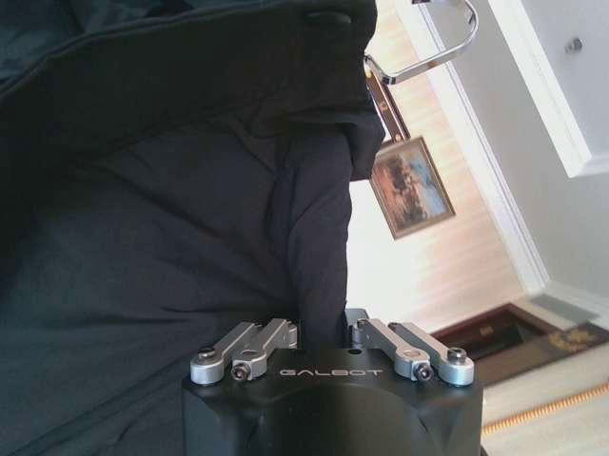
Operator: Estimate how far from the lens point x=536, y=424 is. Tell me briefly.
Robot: Maybe 1.91 meters.
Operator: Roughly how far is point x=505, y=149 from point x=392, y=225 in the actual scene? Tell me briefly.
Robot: I'd say 1.17 meters.
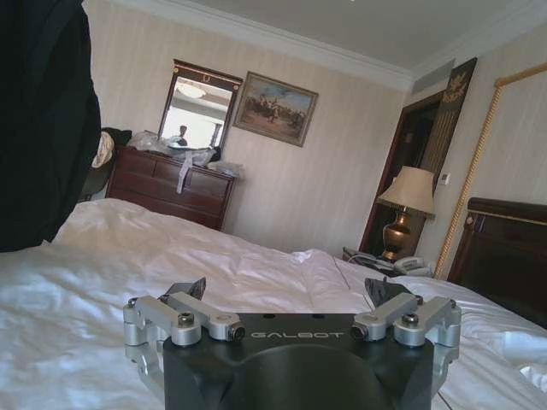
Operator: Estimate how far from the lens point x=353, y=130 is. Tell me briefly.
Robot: Maybe 3.77 meters.
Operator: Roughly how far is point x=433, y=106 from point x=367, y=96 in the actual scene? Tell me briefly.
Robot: I'd say 0.81 meters.
